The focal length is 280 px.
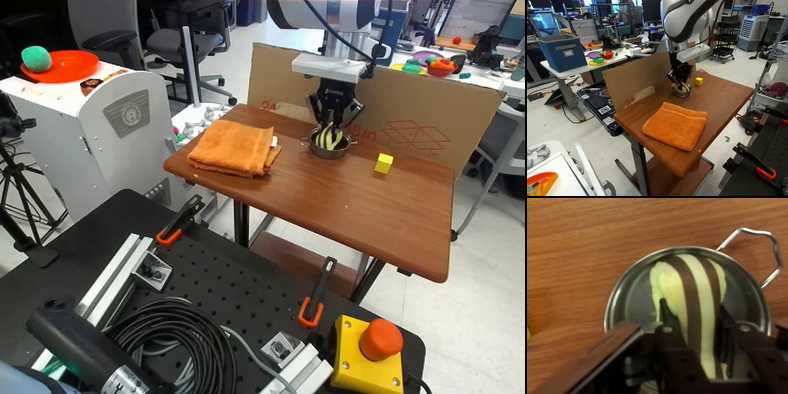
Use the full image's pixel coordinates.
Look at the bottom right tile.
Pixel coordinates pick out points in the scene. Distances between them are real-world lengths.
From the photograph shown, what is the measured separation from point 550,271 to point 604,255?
44mm

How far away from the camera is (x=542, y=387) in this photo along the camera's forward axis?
9.1cm

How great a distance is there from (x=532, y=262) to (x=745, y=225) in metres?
0.16

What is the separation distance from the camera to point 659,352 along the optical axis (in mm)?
112

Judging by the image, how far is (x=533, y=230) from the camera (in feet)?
0.67

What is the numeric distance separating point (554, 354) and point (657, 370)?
13.7 centimetres

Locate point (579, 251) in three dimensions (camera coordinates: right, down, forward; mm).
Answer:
(-58, -33, 205)

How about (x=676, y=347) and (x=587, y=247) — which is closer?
(x=676, y=347)

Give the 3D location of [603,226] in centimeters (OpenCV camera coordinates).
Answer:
(-3.9, -5.0, 19.9)

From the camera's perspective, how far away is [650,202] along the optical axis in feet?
0.63

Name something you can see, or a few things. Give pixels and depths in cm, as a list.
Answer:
- pot (633,307): 19.9 cm

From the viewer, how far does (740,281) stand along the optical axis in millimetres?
169

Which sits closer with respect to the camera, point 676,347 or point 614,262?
point 676,347

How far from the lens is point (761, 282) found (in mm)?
202

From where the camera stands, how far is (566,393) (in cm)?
8.7

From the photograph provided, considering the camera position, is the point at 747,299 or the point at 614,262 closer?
the point at 747,299

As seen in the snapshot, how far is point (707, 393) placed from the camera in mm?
81
